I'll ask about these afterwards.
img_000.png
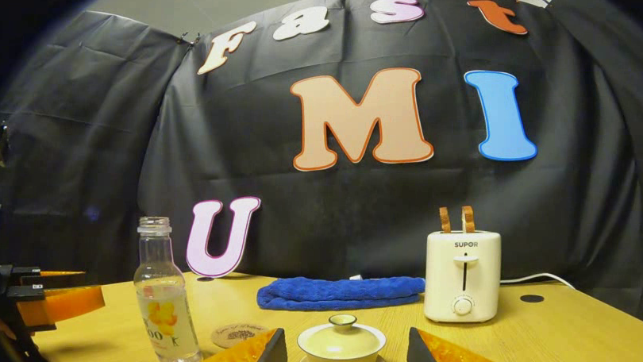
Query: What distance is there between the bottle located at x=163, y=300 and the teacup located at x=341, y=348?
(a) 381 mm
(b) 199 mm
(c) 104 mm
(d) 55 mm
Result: (b)
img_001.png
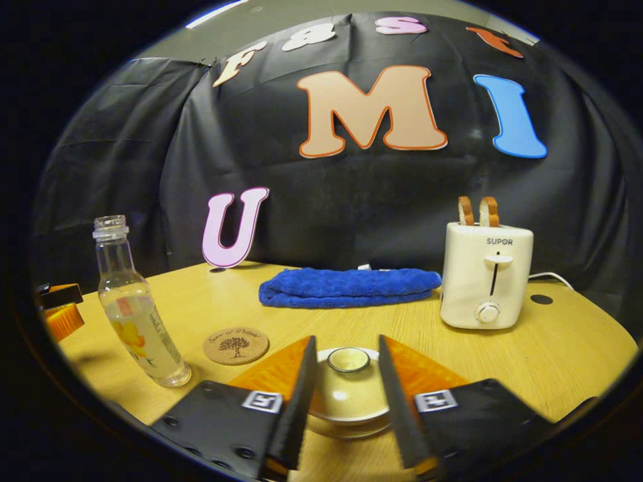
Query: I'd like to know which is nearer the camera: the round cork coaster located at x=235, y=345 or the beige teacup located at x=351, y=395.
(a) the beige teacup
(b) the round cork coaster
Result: (a)
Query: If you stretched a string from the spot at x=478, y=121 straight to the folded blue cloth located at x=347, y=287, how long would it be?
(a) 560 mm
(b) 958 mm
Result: (a)
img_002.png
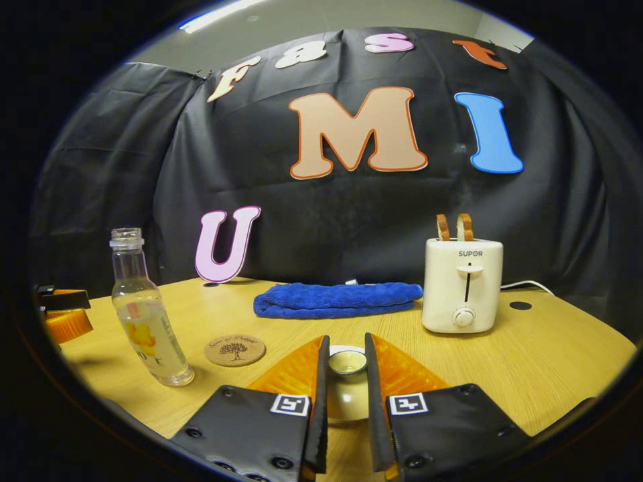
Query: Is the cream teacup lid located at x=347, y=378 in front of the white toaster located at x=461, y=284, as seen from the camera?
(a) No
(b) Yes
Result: (b)
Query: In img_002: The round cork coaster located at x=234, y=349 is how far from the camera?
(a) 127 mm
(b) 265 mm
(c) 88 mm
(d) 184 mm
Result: (b)
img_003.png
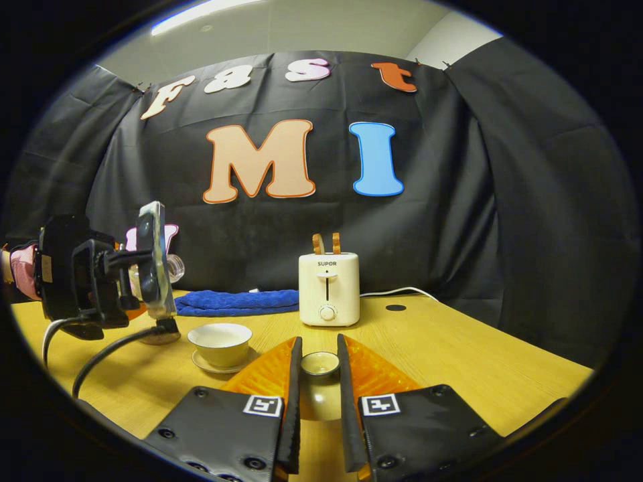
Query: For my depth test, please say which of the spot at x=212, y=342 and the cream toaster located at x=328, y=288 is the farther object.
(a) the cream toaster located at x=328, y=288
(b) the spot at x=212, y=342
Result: (a)
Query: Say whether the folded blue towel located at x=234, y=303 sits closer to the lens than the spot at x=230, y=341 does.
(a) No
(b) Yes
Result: (a)
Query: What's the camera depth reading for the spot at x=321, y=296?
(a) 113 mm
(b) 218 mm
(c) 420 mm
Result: (c)
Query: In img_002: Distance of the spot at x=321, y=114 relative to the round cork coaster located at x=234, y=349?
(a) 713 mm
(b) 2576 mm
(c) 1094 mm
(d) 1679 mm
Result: (a)
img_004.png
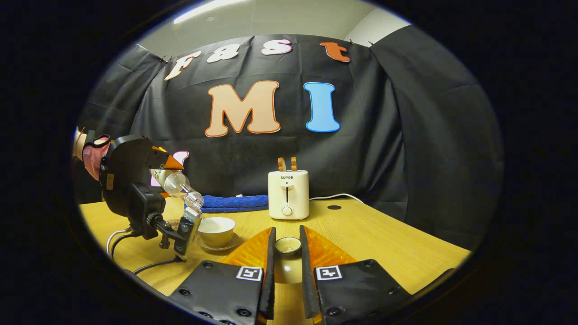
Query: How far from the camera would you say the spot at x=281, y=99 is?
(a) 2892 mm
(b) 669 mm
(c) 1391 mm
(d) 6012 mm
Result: (b)
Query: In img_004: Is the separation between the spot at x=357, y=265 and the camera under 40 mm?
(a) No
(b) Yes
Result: (a)
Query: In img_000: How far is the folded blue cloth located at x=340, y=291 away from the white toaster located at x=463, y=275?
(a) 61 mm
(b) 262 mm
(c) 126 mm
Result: (b)
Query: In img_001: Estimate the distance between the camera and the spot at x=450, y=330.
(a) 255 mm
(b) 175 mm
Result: (a)
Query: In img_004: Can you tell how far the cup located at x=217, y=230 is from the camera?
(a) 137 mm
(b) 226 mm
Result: (b)
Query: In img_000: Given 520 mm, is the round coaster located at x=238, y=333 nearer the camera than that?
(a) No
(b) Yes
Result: (b)
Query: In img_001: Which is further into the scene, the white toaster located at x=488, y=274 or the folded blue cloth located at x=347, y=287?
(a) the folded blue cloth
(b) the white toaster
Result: (a)
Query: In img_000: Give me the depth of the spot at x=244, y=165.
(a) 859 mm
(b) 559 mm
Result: (a)
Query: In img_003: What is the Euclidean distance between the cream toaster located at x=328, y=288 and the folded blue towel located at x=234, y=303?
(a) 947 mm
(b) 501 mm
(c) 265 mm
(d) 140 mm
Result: (c)
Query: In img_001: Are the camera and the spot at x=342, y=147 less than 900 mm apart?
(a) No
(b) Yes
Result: (b)
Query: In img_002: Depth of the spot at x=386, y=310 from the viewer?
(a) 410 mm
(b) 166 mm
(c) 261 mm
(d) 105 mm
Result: (a)
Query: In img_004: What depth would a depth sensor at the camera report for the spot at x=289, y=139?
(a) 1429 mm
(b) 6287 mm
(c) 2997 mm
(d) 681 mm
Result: (d)
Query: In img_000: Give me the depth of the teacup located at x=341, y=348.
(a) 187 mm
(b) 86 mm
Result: (a)
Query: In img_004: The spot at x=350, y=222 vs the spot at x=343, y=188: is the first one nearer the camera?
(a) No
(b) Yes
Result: (b)
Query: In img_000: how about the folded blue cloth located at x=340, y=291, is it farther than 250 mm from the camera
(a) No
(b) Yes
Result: (b)
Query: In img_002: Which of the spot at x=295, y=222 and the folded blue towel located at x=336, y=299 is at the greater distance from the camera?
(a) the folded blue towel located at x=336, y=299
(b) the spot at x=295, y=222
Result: (b)
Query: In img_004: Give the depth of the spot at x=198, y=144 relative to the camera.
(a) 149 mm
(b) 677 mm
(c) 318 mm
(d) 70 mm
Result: (b)
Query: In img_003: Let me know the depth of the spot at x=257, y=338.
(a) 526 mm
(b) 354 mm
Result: (b)
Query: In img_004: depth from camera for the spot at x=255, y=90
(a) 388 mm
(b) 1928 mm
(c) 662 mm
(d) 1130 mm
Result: (c)
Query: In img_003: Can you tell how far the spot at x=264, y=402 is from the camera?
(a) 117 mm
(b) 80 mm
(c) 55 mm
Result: (c)
